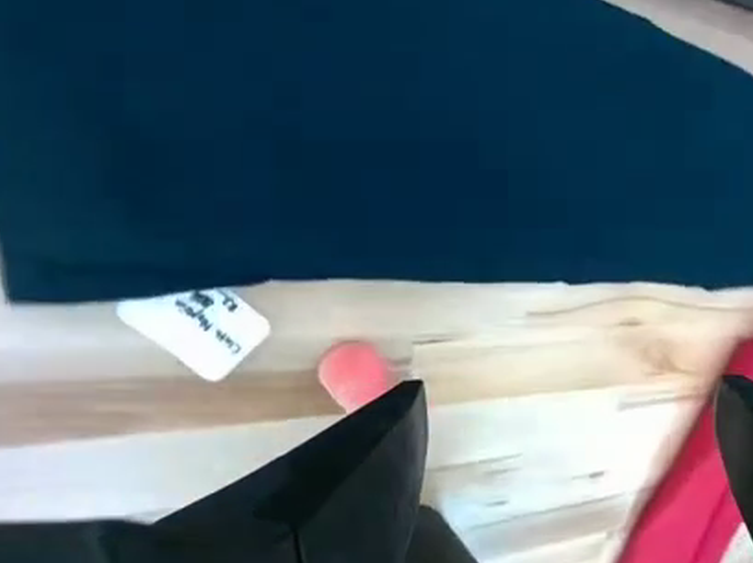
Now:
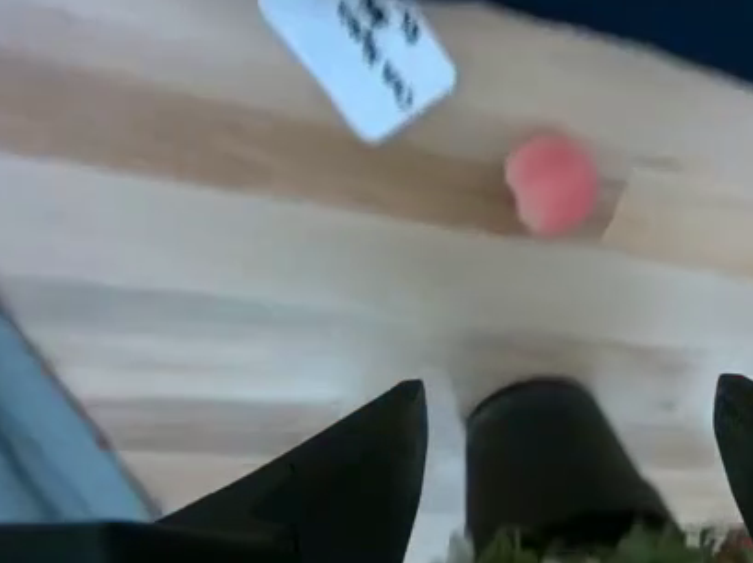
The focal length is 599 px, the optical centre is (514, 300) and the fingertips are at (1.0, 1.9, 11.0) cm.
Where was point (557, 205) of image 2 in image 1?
[360, 384]
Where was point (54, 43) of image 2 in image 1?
out of view
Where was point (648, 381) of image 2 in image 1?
[478, 489]
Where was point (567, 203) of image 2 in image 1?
[368, 381]
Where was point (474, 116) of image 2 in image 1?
[289, 345]
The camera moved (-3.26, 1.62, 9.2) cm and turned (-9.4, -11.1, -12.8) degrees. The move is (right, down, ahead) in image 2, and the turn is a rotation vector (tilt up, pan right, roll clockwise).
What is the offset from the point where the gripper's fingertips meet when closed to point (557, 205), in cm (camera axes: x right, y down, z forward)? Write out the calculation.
Same point in image 1: (360, 384)
Lens distortion: small
Without the rotation = (360, 384) rotated by (9.4, 11.1, 12.8) degrees = (476, 262)
Shift in x = 476 - 557 = -81 px
Pixels from centre = 476 - 514 = -38 px
Depth = (focal length * move right - pixels from centre * move ahead) / shift = (599 * (-3.26) - (-38) * 9.2) / (-81) = (-1952.74 - (-349.6)) / (-81) = -1603.14 / (-81) = 19.8 cm
Right of the camera = (x - centre x) * depth / focal length = (557 - 514) * 19.8 / 599 = 1.4 cm
Down from the camera = (y - centre y) * depth / focal length = (205 - 300) * 19.8 / 599 = -3.1 cm
From the fingertips = (right, down, depth) - fingertips = (1.4, -3.1, 19.8) - (1.0, 1.9, 11.0) = (0.4, -5.0, 8.8) cm
Between the fingers? no
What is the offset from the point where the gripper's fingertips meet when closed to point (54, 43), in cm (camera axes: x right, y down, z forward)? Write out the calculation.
Same point in image 1: out of view, so can't triangulate
Depth ~ 15.5 cm
Right of the camera ~ -12.1 cm
Down from the camera ~ -6.8 cm
From the fingertips = (right, down, depth) - fingertips = (-12.1, -6.8, 15.5) - (1.0, 1.9, 11.0) = (-13.1, -8.7, 4.5) cm
Between the fingers? no
